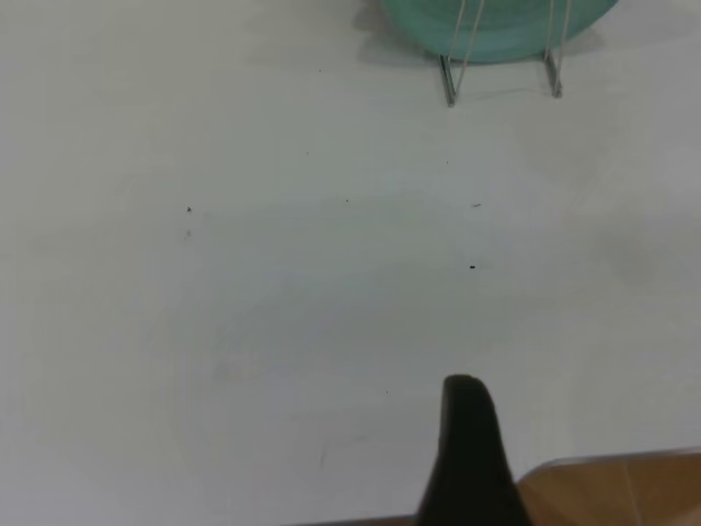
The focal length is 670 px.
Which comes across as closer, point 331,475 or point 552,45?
point 331,475

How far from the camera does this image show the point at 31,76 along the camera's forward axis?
0.574 metres

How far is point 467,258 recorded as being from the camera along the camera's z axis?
47.7 centimetres

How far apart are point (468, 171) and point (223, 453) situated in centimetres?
26.8

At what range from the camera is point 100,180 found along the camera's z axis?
1.713ft

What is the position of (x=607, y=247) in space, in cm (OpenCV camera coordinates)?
(17.5, -1.7, 47.5)

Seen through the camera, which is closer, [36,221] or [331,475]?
[331,475]

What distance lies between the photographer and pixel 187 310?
46.8 centimetres

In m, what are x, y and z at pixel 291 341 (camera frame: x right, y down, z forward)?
(-0.045, 0.048, 0.454)

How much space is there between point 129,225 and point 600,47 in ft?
1.323

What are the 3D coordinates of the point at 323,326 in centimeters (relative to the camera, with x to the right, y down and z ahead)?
(-2.4, 3.8, 45.8)

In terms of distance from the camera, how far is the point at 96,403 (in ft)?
1.448

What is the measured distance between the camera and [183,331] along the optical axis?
18.17 inches

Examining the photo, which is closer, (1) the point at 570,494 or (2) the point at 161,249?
(1) the point at 570,494

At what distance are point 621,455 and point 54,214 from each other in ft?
1.410

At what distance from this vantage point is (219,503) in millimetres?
409

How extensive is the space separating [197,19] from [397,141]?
0.221 metres

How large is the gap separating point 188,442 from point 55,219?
20.6 cm

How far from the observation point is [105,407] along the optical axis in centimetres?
44.0

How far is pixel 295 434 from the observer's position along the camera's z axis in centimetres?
42.5

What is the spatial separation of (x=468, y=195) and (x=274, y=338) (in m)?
0.178
